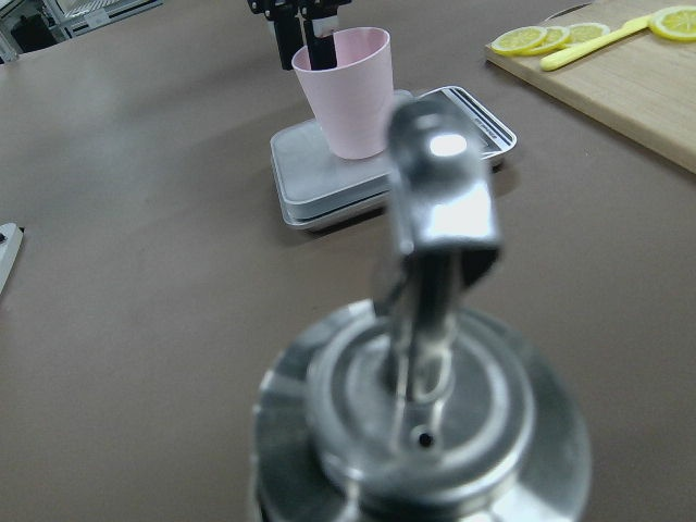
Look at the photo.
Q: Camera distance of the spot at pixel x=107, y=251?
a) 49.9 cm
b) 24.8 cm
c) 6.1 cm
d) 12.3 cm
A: a
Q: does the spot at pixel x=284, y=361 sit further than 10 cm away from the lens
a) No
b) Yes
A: b
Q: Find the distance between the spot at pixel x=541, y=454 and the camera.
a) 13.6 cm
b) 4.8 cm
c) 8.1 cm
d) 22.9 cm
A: a
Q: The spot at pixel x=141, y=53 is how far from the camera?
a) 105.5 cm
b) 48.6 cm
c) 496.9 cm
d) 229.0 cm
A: a
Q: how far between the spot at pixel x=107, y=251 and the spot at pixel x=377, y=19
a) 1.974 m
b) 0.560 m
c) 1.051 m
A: b
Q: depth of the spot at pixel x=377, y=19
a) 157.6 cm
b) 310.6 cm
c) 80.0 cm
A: c
